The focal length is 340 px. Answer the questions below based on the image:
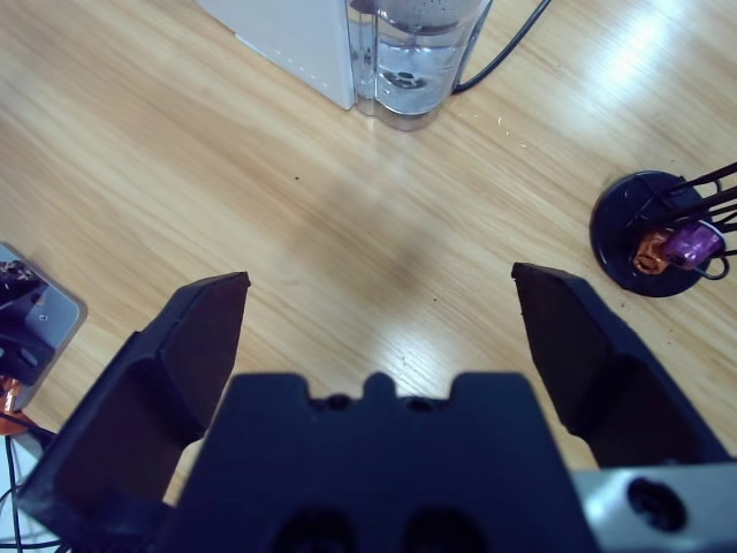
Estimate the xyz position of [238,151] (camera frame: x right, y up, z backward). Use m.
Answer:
(-0.123, 0.124, -0.301)

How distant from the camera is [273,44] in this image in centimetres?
27.6

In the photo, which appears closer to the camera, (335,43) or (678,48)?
(335,43)

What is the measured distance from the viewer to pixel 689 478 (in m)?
0.04

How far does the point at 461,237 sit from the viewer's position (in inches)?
11.81

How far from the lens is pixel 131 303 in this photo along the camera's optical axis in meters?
0.29

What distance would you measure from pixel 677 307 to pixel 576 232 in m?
0.11

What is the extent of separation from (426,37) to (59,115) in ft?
1.09

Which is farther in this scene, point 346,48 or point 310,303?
point 310,303

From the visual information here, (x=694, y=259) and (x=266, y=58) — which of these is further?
(x=266, y=58)

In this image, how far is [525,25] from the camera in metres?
0.31

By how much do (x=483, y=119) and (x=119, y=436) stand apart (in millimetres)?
336

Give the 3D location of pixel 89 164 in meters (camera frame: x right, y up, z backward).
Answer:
(-0.256, 0.114, -0.298)

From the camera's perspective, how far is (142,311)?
0.957ft

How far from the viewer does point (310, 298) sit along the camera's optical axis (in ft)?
0.97

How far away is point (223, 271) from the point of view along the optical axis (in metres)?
0.29

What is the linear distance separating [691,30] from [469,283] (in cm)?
33.4

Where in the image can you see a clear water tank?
[415,53]
